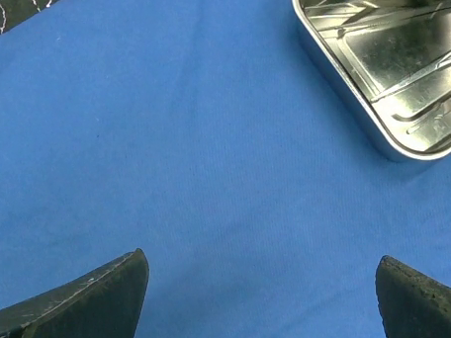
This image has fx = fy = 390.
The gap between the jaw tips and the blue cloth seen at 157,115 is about nineteen centimetres.
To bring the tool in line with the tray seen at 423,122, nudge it right.
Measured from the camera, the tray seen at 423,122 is twenty-nine centimetres away.
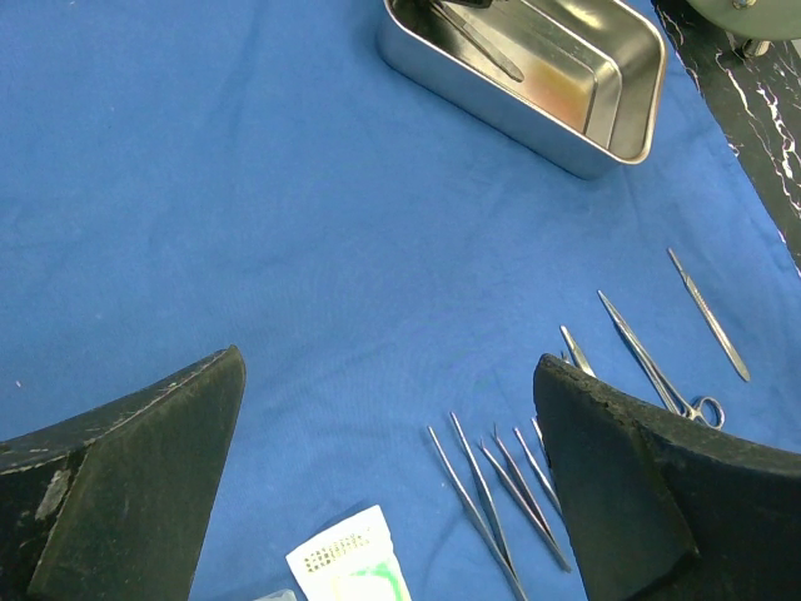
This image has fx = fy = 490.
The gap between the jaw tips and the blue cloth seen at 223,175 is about twenty-two centimetres.
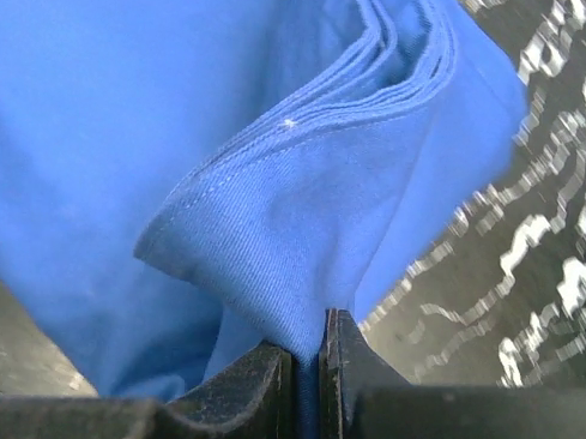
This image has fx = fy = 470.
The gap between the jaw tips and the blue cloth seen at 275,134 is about six centimetres.
